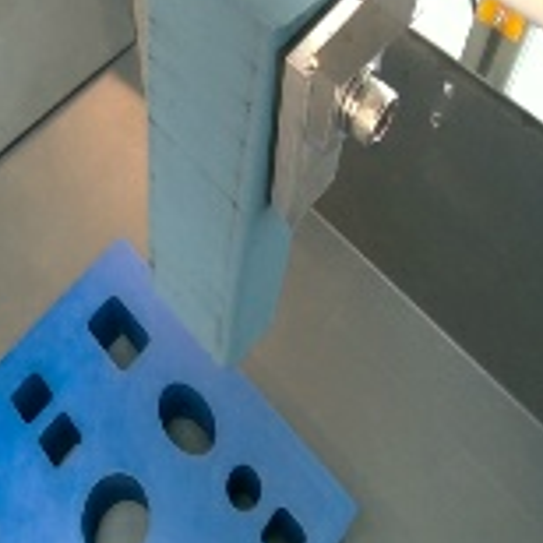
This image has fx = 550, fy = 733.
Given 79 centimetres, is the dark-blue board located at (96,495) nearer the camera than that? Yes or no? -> Yes
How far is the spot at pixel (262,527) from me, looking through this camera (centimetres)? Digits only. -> 34.6
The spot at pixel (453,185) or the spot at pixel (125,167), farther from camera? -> spot at pixel (125,167)
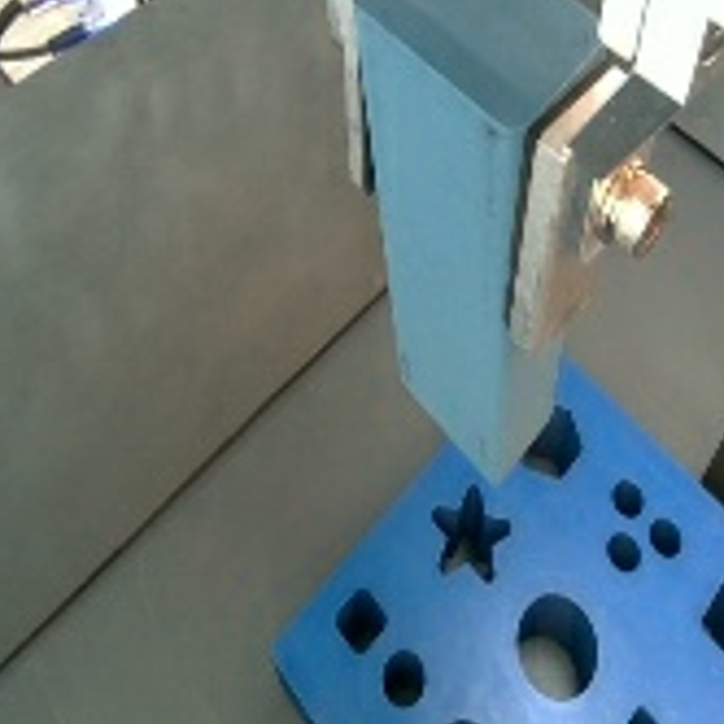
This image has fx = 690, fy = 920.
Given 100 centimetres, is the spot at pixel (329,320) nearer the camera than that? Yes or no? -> Yes
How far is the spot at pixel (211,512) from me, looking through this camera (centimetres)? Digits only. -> 45.3
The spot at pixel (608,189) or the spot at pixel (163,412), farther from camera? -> spot at pixel (163,412)
